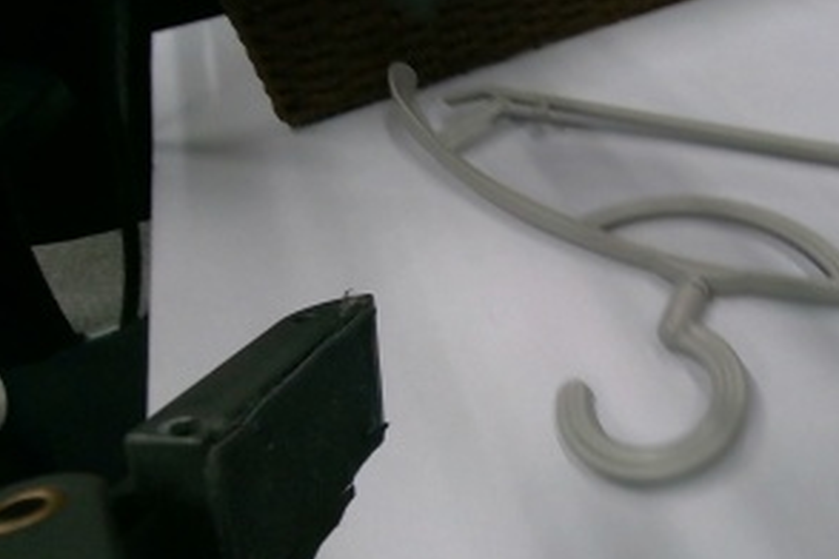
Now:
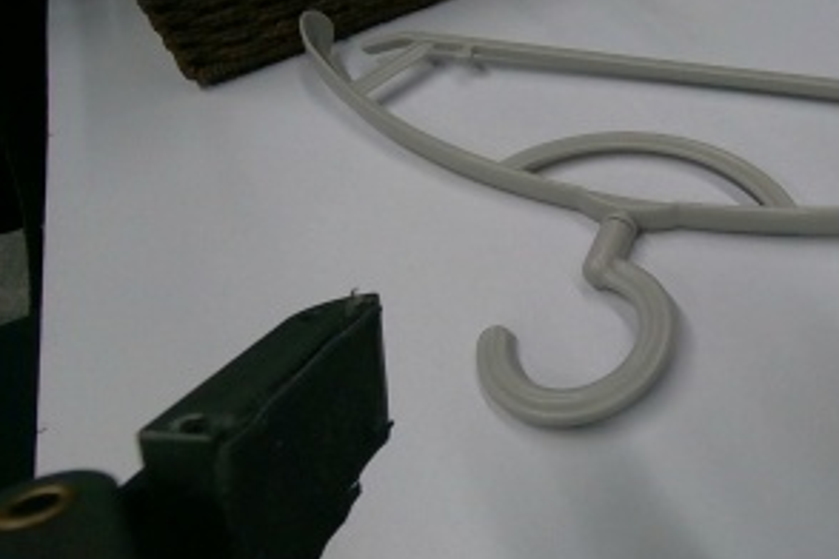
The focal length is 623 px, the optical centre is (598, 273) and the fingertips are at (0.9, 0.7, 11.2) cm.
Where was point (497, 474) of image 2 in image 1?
[576, 526]
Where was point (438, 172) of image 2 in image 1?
[516, 224]
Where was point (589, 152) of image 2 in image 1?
[661, 214]
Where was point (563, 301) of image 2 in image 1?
[638, 359]
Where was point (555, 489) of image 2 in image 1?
[627, 542]
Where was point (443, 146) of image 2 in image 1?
[522, 200]
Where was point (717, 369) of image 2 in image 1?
[788, 436]
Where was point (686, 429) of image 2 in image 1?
[758, 493]
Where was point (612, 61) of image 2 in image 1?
[683, 125]
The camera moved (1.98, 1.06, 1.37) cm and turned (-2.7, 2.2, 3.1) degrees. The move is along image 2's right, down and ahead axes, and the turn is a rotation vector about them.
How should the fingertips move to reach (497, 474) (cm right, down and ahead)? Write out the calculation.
Match in image 1: (576, 526)
Lens distortion: small
Corrected for the turn = (576, 526) rotated by (2.7, -2.2, -3.1) degrees = (565, 494)
Shift in x = 565 - 497 = 68 px
Pixels from centre = 565 - 598 = -33 px
Depth = (focal length · move right - pixels from centre · move ahead) / shift = (623 · 1.98 - (-33) · 1.37) / 68 = (1233.54 - (-45.21)) / 68 = 1278.75 / 68 = 18.8 cm
Right of the camera = (x - centre x) · depth / focal length = (497 - 598) · 18.8 / 623 = -3.0 cm
Down from the camera = (y - centre y) · depth / focal length = (474 - 273) · 18.8 / 623 = 6.1 cm
Offset = (right, down, depth) - fingertips = (-3.0, 6.1, 18.8) - (0.9, 0.7, 11.2) = (-3.9, 5.4, 7.6) cm
Between the fingers? no
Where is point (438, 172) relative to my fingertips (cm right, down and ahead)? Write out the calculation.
Match in image 1: (516, 224)
Lens distortion: small
Corrected for the turn = (516, 224) rotated by (2.7, -2.2, -3.1) degrees = (488, 199)
Shift in x = 488 - 438 = 50 px
Pixels from centre = 488 - 598 = -110 px
Depth = (focal length · move right - pixels from centre · move ahead) / shift = (623 · 1.98 - (-110) · 1.37) / 50 = (1233.54 - (-150.7)) / 50 = 1384.24 / 50 = 27.7 cm
Right of the camera = (x - centre x) · depth / focal length = (438 - 598) · 27.7 / 623 = -7.1 cm
Down from the camera = (y - centre y) · depth / focal length = (172 - 273) · 27.7 / 623 = -4.5 cm
Offset = (right, down, depth) - fingertips = (-7.1, -4.5, 27.7) - (0.9, 0.7, 11.2) = (-8.0, -5.2, 16.5) cm
Between the fingers? no
